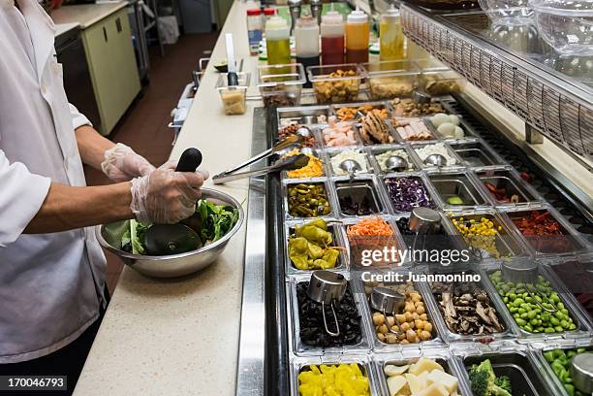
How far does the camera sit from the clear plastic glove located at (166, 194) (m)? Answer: About 1.30 m
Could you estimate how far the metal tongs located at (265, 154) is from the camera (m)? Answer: About 1.80 m
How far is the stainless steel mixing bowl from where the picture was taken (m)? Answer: About 1.35 m
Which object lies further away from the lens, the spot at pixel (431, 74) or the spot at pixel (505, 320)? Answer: The spot at pixel (431, 74)
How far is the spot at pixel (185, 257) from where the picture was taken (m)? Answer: About 1.36 m
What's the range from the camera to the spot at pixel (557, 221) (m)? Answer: About 1.48 m
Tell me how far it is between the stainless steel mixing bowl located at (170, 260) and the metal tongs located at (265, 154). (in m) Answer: About 0.53 m
